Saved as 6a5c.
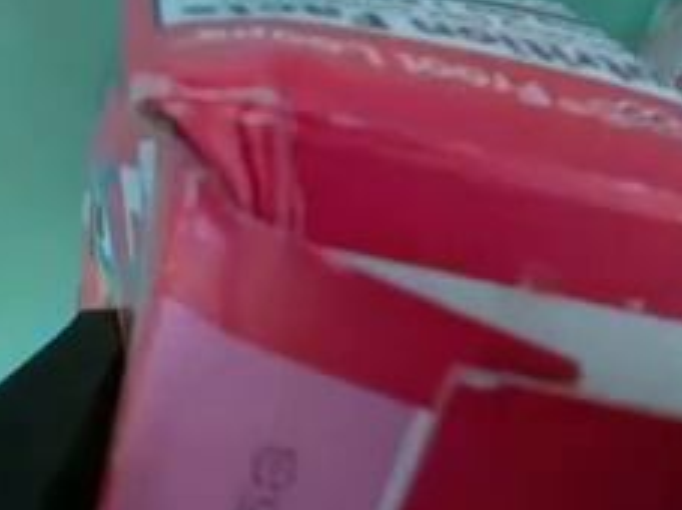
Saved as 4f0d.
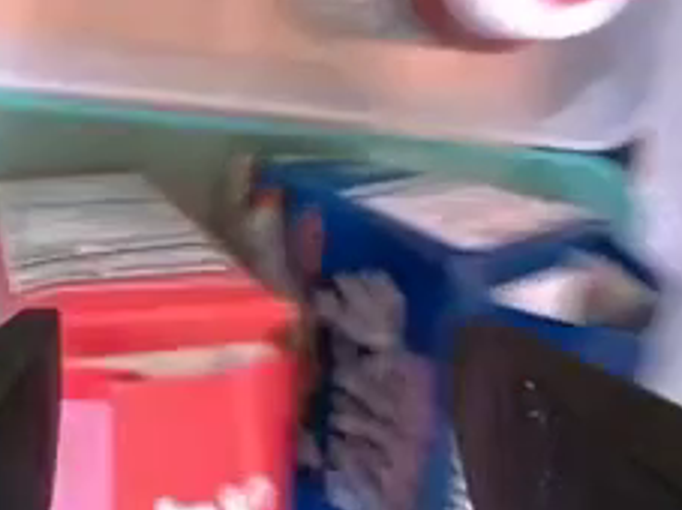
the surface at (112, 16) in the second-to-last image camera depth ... 0.175 m
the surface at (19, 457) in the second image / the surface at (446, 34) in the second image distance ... 0.129 m
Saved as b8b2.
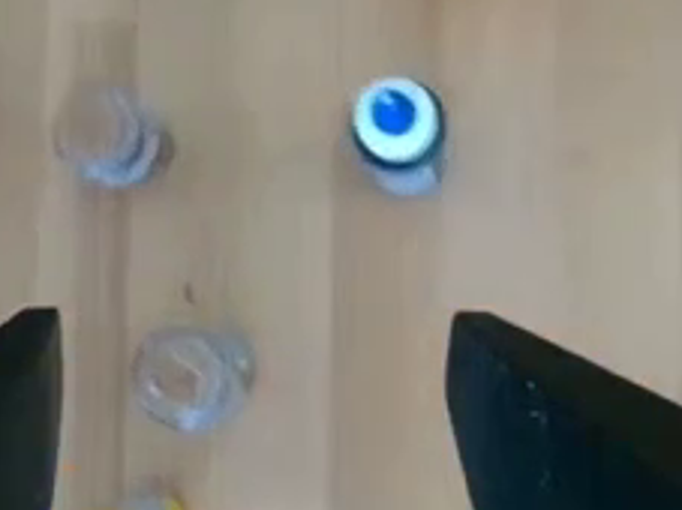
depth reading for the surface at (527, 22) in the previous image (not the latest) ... 0.170 m
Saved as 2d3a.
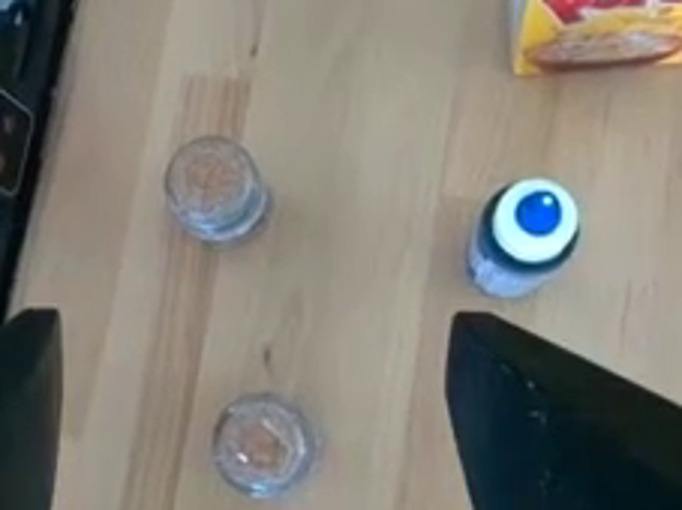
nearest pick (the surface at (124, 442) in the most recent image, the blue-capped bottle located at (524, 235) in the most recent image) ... the blue-capped bottle located at (524, 235) in the most recent image
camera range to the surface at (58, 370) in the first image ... 0.085 m
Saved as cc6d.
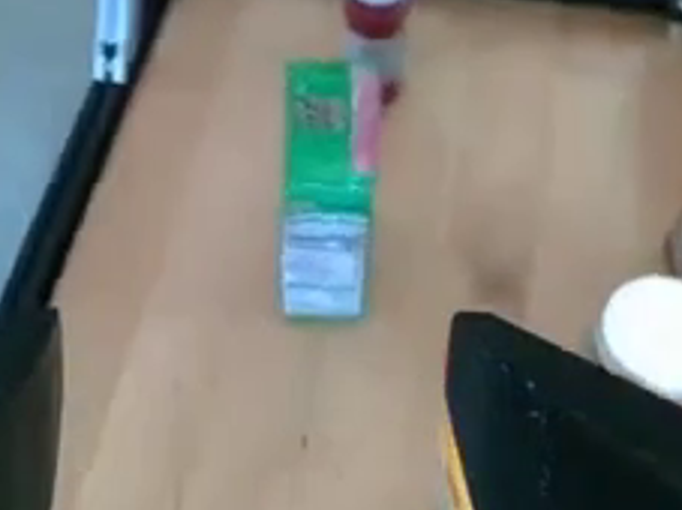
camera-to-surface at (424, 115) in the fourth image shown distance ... 0.460 m
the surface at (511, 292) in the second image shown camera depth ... 0.149 m
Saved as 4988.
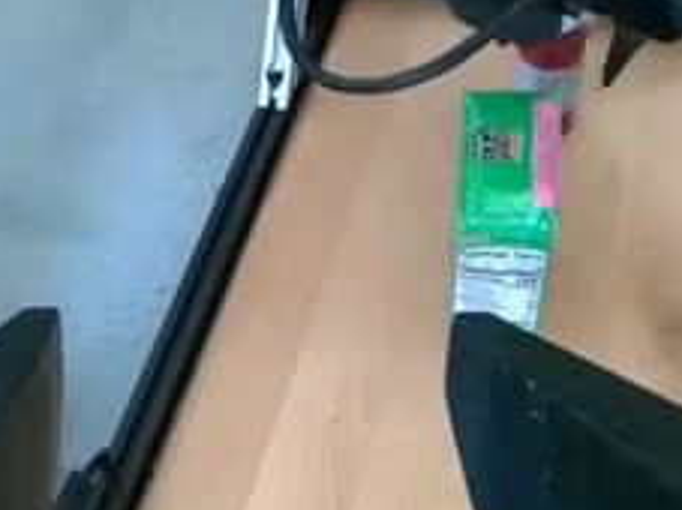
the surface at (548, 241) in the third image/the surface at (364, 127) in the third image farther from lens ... the surface at (548, 241) in the third image
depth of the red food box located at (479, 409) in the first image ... 0.055 m
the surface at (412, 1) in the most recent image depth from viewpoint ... 0.636 m
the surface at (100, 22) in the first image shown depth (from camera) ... 0.175 m
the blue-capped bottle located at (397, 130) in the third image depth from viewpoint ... 0.338 m
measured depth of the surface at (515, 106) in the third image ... 0.432 m
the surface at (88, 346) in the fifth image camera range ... 0.492 m
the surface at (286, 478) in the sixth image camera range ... 0.482 m
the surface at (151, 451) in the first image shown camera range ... 0.058 m
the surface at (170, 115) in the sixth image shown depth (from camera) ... 1.706 m
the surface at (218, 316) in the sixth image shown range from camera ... 0.532 m
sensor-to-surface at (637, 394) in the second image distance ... 0.089 m
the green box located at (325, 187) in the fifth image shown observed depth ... 0.395 m
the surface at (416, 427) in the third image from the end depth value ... 0.437 m
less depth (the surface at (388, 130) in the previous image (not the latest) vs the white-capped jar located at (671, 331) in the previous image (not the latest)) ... the white-capped jar located at (671, 331) in the previous image (not the latest)
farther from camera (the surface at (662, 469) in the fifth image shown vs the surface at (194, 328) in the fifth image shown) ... the surface at (194, 328) in the fifth image shown
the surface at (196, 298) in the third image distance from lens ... 0.442 m
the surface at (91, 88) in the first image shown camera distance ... 0.179 m
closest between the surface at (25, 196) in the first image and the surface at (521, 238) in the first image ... the surface at (521, 238) in the first image
